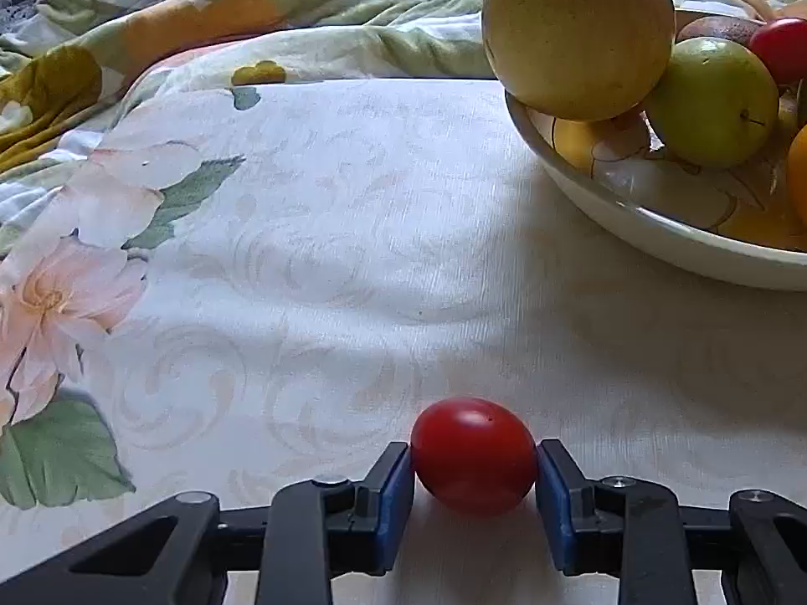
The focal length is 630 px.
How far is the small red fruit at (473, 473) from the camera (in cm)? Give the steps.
True span ≈ 2.7 cm
Opposite edges: (473, 397), (473, 515)
Apparent span = 515 − 397 = 118 px
Distance = focal length × true span ÷ apparent span = 630 × 2.7 ÷ 118 = 14.4 cm
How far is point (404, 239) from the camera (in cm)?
22.7
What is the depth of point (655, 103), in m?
0.222
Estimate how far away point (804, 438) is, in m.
0.164
